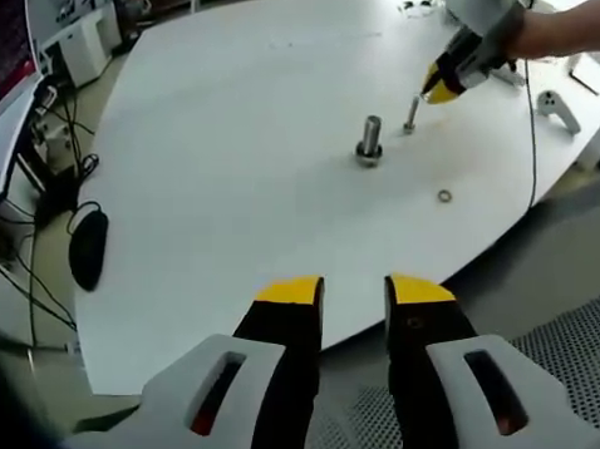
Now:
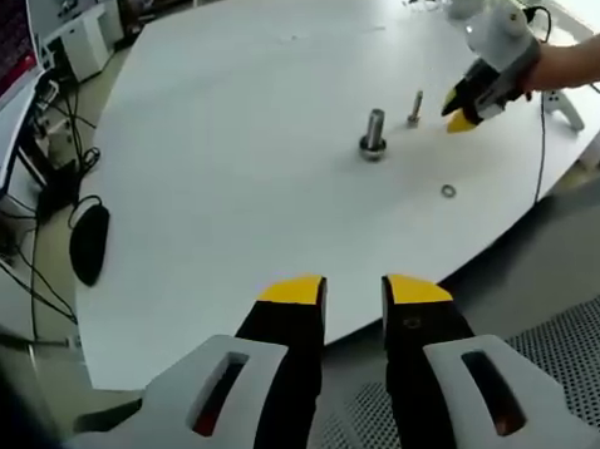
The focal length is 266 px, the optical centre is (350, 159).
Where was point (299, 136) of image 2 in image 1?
[296, 142]
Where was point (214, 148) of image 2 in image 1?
[211, 154]
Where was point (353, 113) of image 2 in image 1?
[348, 118]
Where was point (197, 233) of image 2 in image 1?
[195, 239]
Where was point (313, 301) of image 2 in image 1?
[310, 301]
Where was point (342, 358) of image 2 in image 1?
[340, 361]
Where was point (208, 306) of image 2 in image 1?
[207, 311]
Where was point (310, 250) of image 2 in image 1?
[307, 254]
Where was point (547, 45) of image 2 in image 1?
moved
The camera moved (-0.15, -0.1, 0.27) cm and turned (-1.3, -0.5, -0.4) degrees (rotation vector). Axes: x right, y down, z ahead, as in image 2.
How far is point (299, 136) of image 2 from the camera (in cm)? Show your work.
Match in image 1: (296, 142)
Lens distortion: small
Corrected for the turn = (296, 142) rotated by (1.3, 0.5, 0.4) degrees = (298, 136)
Parallax in x = 298 - 299 = -1 px, too small to triangulate
Estimated depth ≈ 36.7 cm
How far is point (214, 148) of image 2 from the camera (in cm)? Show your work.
Match in image 1: (211, 154)
Lens distortion: too large to triangulate
Estimated depth ≈ 34.1 cm
